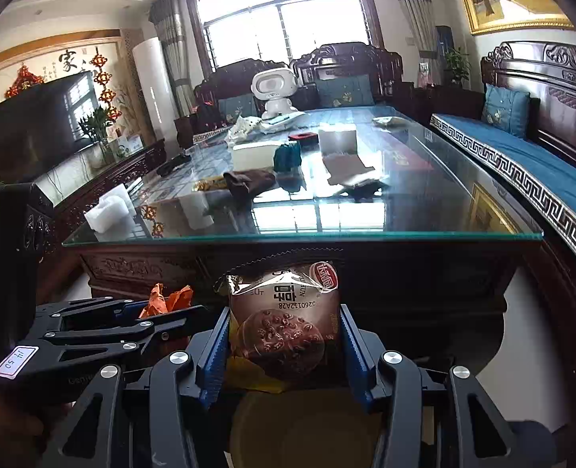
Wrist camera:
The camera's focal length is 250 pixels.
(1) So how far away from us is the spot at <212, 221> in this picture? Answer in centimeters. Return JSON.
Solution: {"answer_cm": 34.1}
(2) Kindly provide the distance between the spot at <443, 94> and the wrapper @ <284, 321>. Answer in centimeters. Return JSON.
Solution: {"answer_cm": 197.0}
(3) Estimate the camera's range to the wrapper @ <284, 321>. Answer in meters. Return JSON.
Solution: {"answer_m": 0.105}
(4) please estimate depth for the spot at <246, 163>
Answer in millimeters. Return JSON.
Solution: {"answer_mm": 473}
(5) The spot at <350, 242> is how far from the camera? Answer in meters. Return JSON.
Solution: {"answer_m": 0.257}
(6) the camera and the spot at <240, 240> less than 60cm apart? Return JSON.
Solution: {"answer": true}
